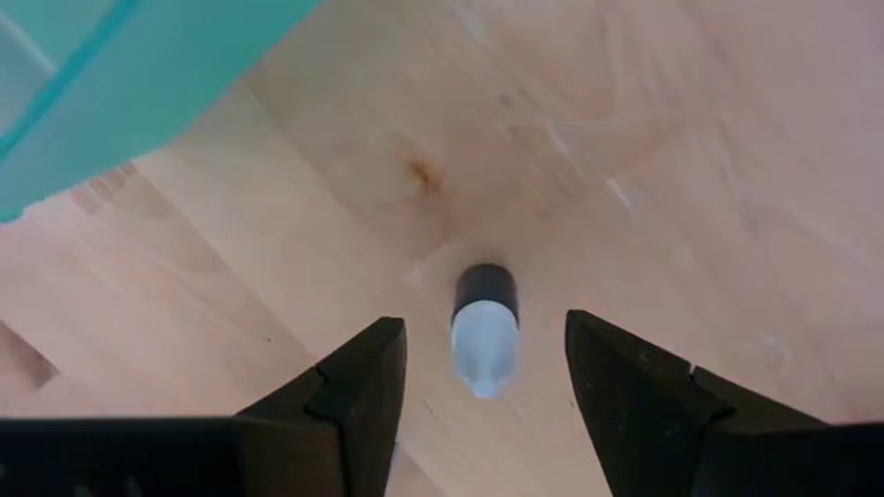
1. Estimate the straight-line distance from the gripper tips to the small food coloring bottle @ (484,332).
It measures 0.6 cm.
